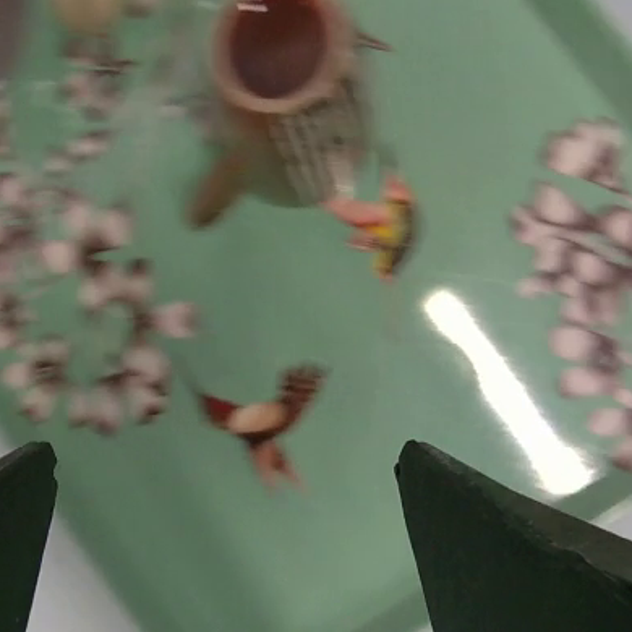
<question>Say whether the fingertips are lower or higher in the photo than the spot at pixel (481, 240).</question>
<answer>lower</answer>
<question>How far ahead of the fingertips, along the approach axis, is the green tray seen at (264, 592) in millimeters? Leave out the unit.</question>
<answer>30</answer>
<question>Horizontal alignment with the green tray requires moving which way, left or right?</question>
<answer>right</answer>
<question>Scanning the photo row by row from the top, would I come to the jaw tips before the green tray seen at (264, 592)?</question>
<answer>yes</answer>
